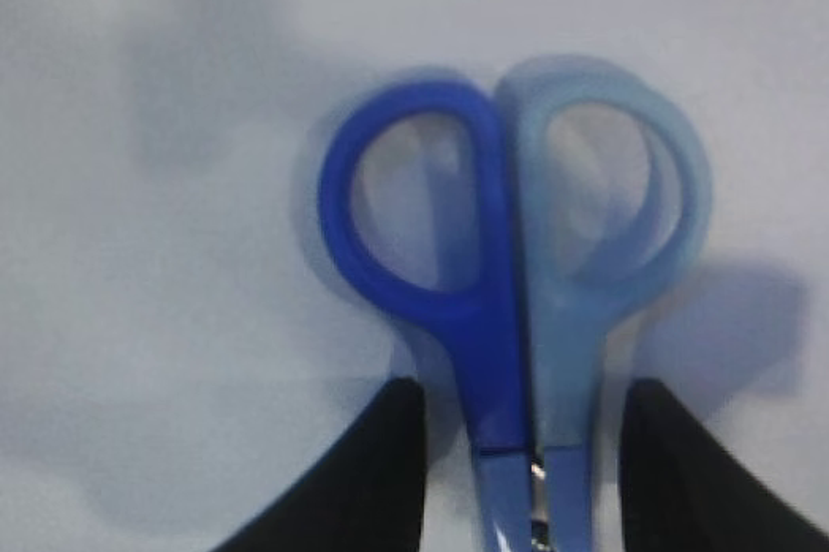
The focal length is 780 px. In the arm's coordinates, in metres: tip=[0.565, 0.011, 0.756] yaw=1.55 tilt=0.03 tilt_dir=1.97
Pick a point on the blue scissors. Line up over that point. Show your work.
Blue scissors: at (522, 334)
Going straight down, the gripper lands at: (521, 434)
Gap right in the image ~ 0.000 m
Gap up in the image ~ 0.020 m
Image right, in the arm's axes = (cos(yaw), sin(yaw)) = (cos(1.55), sin(1.55)) = (0.021, 1.000)
Image up, in the arm's axes = (-sin(yaw), cos(yaw)) = (-1.000, 0.021)
Move = gap right * image right + gap up * image up = 0.000 * (0.021, 1.000) + 0.020 * (-1.000, 0.021) = (-0.020, 0.000) m
New position = tip + move = (0.565, 0.011) + (-0.020, 0.000) = (0.545, 0.011) m
Distance to move = sqrt((-0.020)**2 + 0.000**2) = 0.02000 m
Lined up to begin with (within 0.02 m)? 0.02000 >= 0.02, so no
